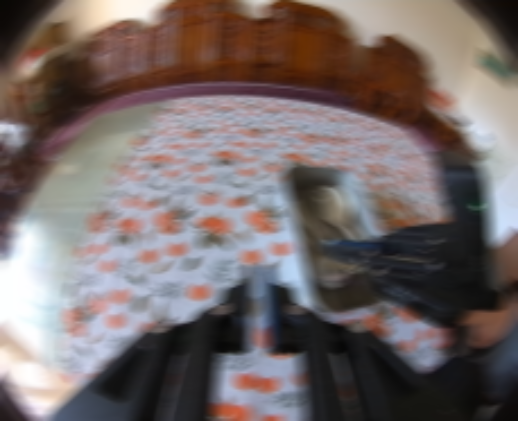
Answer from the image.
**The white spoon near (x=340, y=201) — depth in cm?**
roughly 29.3cm

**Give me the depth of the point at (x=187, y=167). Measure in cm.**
roughly 34.5cm

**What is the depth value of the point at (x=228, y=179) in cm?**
roughly 33.4cm

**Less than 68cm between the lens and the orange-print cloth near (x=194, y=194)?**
yes

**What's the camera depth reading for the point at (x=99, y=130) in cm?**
roughly 44.2cm

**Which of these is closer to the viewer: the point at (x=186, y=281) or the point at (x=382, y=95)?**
the point at (x=186, y=281)

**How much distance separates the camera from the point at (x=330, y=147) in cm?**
roughly 43.1cm

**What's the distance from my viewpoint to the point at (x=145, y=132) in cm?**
roughly 41.8cm

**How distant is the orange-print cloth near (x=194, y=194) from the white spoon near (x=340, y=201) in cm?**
roughly 23.3cm

